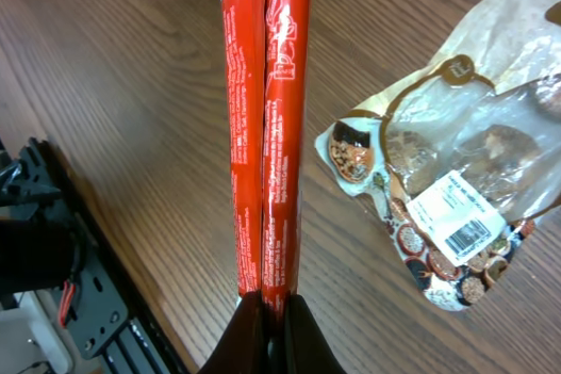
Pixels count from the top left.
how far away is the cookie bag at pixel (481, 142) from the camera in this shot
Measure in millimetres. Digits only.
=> 218
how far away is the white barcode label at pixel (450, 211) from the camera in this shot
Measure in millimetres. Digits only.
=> 211
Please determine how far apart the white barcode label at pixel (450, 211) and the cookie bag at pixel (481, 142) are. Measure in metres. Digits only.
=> 0.050
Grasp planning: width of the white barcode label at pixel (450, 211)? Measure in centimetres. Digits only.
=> 4.7
